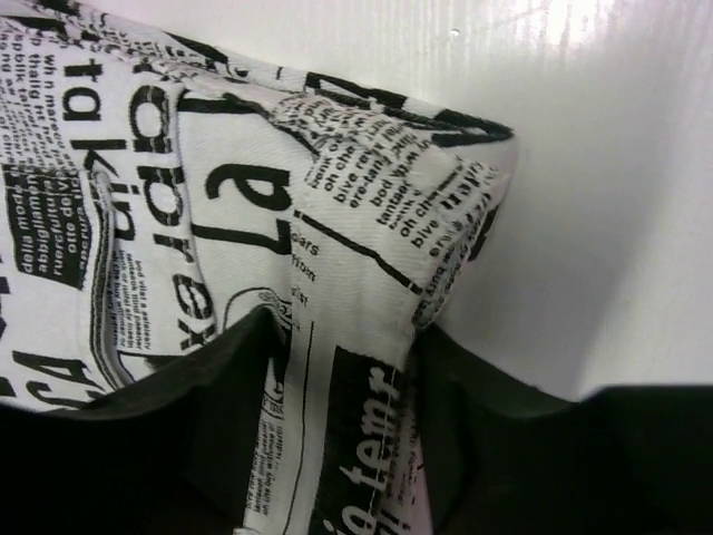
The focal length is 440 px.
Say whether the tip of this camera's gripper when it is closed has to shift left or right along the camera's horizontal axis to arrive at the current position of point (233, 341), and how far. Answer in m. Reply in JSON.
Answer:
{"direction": "left", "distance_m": 0.026}

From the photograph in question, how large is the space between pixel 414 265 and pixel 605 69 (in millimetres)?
71

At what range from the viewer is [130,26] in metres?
0.155

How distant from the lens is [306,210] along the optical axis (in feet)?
0.376

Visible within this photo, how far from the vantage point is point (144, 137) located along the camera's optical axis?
133 mm

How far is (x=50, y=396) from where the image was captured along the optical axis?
0.640ft

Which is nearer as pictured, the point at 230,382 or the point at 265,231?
the point at 230,382

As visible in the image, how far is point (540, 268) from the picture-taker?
0.133m

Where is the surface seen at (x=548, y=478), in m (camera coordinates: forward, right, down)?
(0.046, 0.020, 0.022)

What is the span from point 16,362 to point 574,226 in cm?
23.4

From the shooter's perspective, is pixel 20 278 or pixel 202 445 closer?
pixel 202 445

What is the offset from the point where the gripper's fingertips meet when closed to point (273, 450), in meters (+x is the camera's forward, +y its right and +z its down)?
(0.009, -0.025, 0.048)

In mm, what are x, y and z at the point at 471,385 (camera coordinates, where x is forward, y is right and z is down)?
(83, 21, 22)

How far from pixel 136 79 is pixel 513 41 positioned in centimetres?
10.9

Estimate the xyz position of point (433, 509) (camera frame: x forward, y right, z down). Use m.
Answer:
(0.095, 0.016, 0.053)

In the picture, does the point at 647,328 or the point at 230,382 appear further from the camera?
the point at 647,328

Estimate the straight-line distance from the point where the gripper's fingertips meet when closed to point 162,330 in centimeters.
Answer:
6.8

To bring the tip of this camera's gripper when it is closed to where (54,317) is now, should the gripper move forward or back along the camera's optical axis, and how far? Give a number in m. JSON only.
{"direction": "forward", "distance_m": 0.030}

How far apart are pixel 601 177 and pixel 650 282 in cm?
3.4

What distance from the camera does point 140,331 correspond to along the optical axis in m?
0.166

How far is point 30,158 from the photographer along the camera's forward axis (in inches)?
6.20

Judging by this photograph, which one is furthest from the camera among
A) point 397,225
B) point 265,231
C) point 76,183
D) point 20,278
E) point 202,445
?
point 20,278

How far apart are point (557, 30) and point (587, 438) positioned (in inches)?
4.33

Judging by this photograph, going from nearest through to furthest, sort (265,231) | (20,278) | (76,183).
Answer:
(265,231), (76,183), (20,278)

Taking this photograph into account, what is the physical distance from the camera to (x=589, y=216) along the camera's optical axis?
0.123 meters

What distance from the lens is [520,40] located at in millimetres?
115

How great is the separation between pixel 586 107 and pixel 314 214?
0.077 metres
